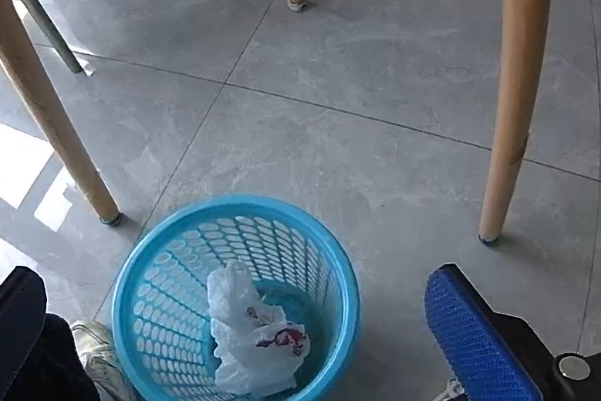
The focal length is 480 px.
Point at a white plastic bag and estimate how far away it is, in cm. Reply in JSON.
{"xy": [261, 350], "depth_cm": 56.8}
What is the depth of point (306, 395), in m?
0.406
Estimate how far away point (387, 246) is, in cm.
72.3
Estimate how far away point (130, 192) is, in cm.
88.8
